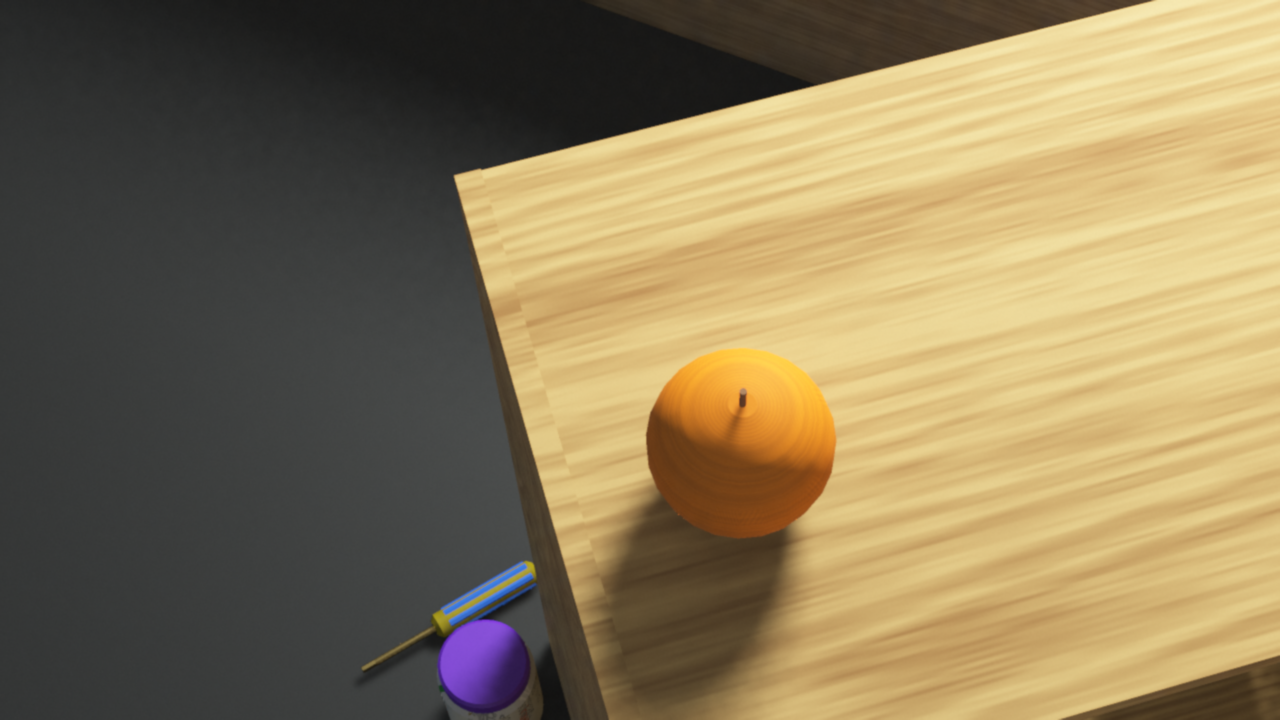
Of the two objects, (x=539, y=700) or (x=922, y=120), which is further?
(x=539, y=700)

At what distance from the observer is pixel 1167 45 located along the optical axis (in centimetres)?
80.3

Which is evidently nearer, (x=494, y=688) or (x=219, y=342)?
(x=494, y=688)

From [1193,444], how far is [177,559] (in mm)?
808

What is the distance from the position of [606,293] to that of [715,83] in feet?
2.516

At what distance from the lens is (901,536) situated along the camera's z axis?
707 mm

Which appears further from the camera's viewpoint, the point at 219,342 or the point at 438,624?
the point at 219,342

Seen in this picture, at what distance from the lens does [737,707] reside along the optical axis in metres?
0.679

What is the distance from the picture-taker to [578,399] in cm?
73.5

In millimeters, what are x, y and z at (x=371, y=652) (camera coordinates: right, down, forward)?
(-179, 195, 1292)

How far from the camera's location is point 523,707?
3.947ft

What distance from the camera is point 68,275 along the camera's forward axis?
143.2 cm

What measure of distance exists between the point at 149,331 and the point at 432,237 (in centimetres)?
21.7

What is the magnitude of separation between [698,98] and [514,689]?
52.2cm

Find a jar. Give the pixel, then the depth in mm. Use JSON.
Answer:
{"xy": [488, 674], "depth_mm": 1185}

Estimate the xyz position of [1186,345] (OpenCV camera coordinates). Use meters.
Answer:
(0.209, -0.006, 0.739)

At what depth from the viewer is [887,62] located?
143.8cm

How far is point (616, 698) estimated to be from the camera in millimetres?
681
